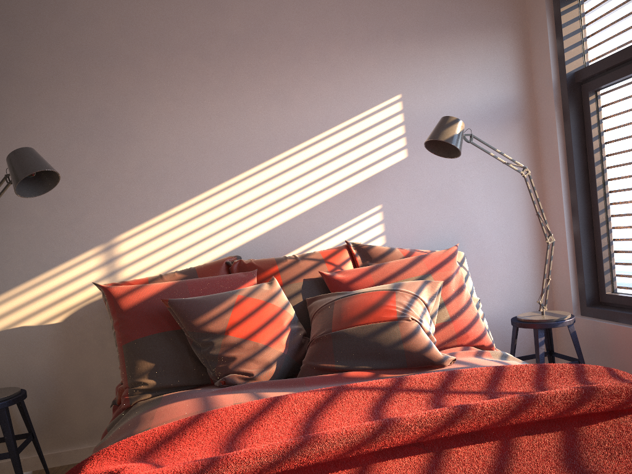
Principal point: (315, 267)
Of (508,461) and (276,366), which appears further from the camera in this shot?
(276,366)

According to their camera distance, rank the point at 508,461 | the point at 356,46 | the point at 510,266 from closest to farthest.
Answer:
the point at 508,461 < the point at 356,46 < the point at 510,266

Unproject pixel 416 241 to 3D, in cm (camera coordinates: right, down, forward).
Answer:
(61, -16, 333)

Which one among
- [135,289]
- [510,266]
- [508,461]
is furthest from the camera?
[510,266]

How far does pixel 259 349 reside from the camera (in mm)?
2266

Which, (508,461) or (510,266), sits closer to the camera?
(508,461)

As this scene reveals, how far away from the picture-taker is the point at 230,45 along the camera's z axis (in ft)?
10.1

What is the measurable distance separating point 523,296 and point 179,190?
7.25 feet

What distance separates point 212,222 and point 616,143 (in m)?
2.30

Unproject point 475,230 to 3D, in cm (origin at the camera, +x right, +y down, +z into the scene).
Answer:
(99, -23, 340)

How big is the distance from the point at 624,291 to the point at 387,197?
4.77ft

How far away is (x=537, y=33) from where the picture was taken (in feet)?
10.9

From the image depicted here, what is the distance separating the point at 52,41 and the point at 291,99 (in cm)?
130

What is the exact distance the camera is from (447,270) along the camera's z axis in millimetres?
2698

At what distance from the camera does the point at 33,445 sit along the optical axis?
296 cm

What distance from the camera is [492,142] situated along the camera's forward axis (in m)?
3.40

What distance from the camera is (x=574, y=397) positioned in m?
1.32

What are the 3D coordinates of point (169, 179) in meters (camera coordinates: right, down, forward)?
(-0.82, -0.49, 3.05)

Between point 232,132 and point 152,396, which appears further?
point 232,132

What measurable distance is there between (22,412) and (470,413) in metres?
2.45

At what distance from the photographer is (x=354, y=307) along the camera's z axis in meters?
2.33

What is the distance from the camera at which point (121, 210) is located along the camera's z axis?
9.86 feet

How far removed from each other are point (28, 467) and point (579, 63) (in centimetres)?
385
